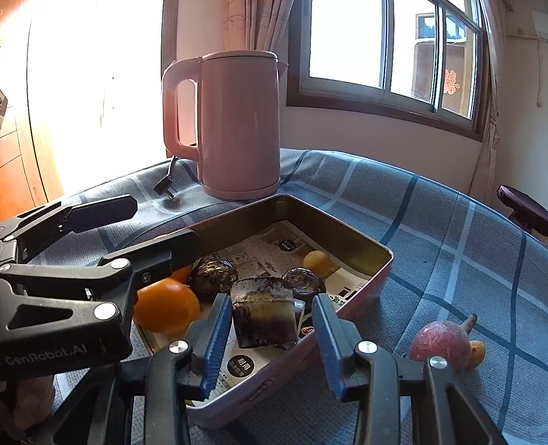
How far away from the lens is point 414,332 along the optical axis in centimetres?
17.2

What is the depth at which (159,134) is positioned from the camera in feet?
3.411

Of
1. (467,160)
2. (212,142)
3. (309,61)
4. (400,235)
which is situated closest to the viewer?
(400,235)

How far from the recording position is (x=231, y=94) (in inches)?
12.04

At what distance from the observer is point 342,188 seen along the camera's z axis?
381 millimetres

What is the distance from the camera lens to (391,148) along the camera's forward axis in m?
1.292

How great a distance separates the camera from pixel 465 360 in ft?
0.357

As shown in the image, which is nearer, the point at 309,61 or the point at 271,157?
the point at 271,157

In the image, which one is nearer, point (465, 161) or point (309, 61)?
point (309, 61)

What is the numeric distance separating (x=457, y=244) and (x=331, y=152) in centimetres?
26.8

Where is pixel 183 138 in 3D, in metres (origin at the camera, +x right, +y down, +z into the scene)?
(-0.401, -0.379, 0.995)

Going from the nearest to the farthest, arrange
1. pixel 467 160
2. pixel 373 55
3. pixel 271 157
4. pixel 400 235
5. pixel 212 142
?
pixel 400 235 → pixel 212 142 → pixel 271 157 → pixel 373 55 → pixel 467 160

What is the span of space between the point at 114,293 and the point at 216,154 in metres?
0.309

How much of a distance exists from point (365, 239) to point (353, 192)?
17.3 centimetres

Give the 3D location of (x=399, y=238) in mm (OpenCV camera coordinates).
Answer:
(166, 19, 296)

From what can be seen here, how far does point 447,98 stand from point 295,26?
1330 mm

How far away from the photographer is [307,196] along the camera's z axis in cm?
38.5

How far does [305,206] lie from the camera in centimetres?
26.3

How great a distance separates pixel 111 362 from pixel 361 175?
391 millimetres

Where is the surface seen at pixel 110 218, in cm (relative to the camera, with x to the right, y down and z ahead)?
(-11.5, -0.5, 14.6)

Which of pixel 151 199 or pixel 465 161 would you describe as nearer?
pixel 151 199

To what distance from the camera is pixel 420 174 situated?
4.785 ft

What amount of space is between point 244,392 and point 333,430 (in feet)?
0.226
